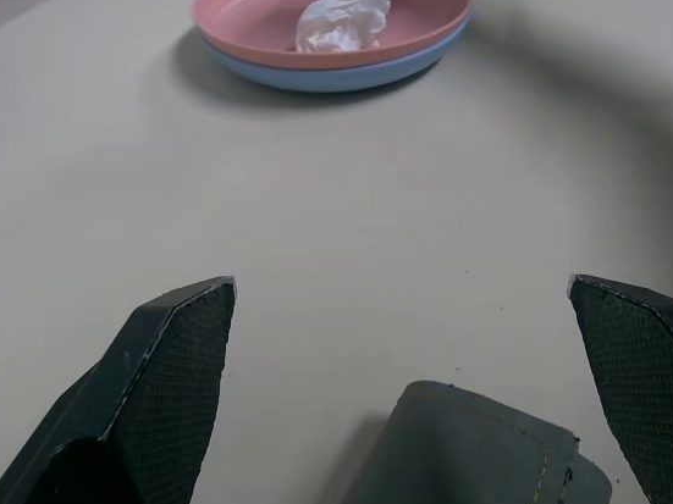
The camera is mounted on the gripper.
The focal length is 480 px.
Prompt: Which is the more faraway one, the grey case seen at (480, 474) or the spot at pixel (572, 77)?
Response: the spot at pixel (572, 77)

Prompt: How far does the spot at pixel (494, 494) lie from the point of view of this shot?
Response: 116 millimetres

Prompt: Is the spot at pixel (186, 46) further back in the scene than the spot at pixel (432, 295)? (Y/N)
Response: Y

